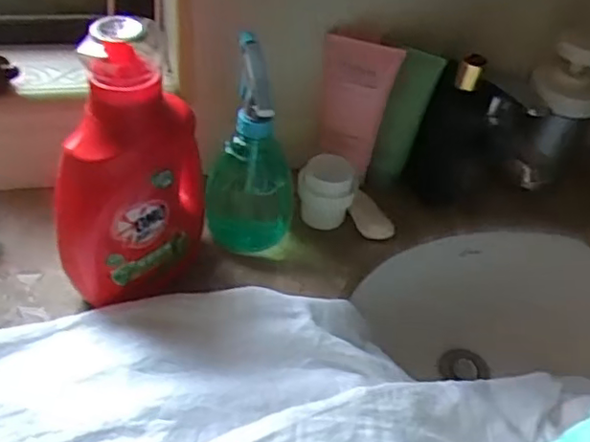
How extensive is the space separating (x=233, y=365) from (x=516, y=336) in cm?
41.0

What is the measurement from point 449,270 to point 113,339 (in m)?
0.398

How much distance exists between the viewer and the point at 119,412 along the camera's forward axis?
45.2 centimetres

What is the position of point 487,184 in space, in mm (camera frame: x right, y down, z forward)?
(214, -41, 702)

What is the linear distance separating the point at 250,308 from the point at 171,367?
83 mm

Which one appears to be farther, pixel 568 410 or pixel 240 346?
pixel 568 410

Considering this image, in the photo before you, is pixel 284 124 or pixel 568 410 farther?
pixel 284 124

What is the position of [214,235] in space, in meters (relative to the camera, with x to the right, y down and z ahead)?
(-0.080, 0.015, 0.627)

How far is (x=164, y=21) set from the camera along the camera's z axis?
618mm

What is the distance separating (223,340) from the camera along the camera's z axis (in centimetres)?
52.5

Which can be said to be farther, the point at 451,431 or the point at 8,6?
the point at 8,6

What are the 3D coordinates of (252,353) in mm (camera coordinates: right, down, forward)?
(-35, 110, 522)

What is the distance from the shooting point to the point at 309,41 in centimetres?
66.9

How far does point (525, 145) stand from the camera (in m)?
0.670

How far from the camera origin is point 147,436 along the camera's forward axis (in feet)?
1.459

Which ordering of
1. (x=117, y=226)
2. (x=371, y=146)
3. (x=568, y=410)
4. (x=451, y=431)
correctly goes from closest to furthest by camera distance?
(x=117, y=226) → (x=451, y=431) → (x=568, y=410) → (x=371, y=146)

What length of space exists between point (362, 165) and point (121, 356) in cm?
33.7

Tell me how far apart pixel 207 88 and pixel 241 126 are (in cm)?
11.2

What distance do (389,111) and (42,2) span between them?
0.375 m

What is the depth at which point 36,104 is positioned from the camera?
1.985 ft

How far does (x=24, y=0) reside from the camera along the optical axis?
2.139 ft

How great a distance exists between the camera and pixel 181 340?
1.697 ft

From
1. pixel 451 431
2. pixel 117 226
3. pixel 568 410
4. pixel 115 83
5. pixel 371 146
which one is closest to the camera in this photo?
pixel 115 83
